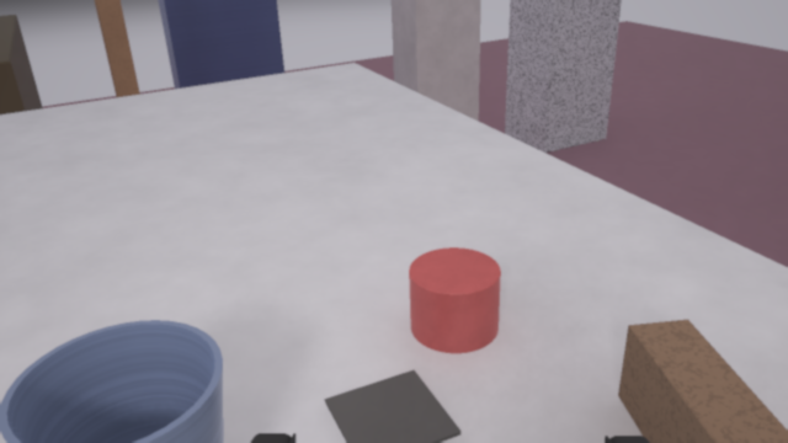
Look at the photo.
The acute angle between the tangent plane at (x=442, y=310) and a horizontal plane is 90 degrees.
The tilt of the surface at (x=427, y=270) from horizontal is 0 degrees.
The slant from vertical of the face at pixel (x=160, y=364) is 9 degrees.
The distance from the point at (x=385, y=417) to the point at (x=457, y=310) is 75mm.
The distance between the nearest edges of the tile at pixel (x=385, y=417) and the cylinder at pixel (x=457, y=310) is 24mm.
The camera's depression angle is 26 degrees.
